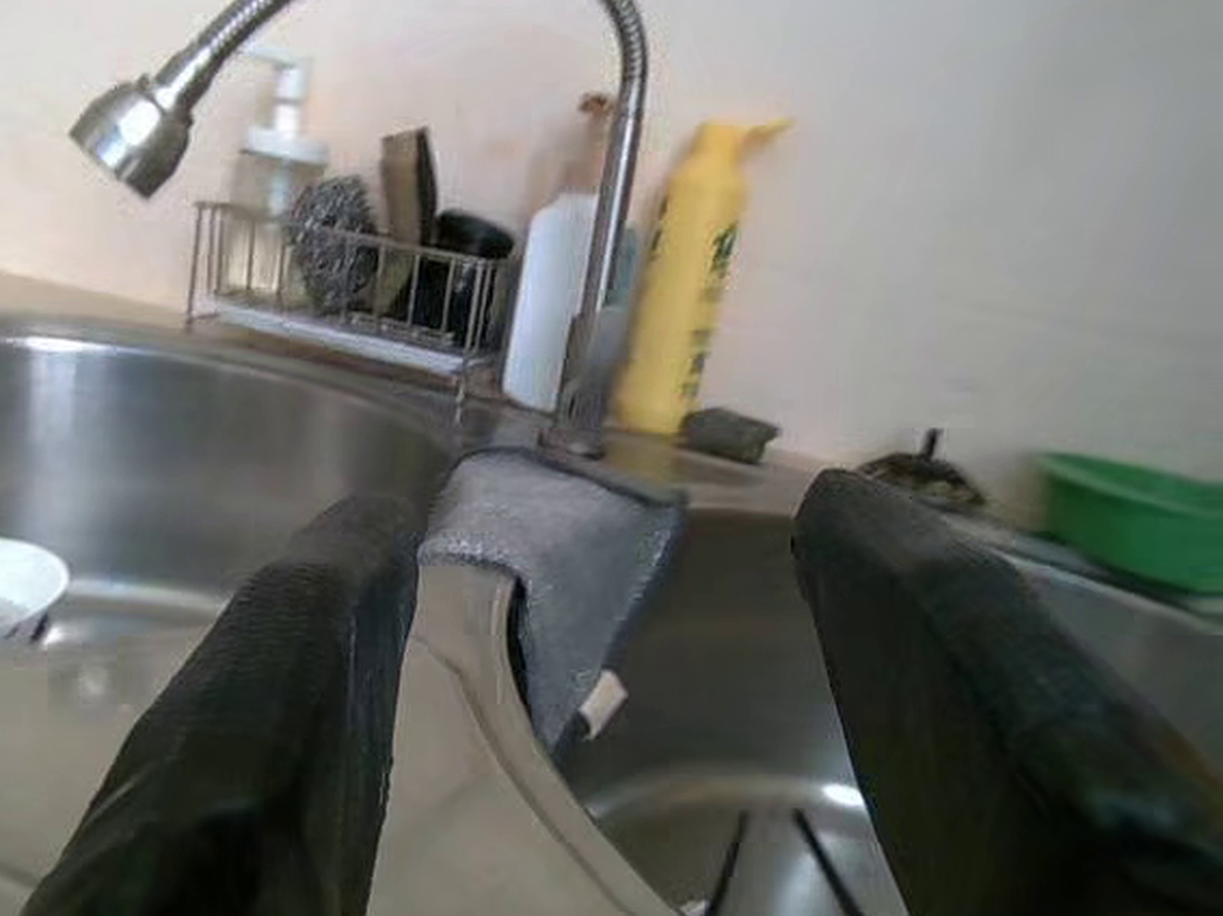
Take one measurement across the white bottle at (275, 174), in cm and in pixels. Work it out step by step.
Actual size ≈ 5.7 cm
Edges: (235, 172), (317, 178)
Size in pixels = √((317 - 235)² + (178 - 172)²) = 82 px
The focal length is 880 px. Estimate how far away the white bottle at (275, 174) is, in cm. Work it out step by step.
Depth = focal length × actual size / size in pixels = 880 × 5.7 / 82 = 61.2 cm
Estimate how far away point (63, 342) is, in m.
0.529
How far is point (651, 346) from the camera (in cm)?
53.5
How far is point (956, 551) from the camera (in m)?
0.075
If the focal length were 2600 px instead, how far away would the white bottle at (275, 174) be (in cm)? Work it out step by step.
Depth = focal length × actual size / size in pixels = 2600 × 5.7 / 82 = 180.7 cm
